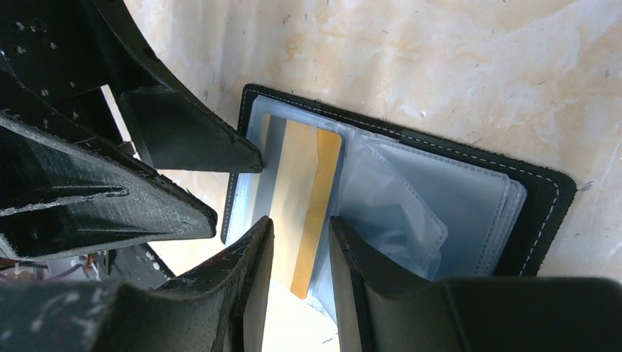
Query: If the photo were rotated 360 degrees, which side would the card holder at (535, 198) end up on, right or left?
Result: right
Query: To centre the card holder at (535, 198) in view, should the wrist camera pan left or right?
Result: right
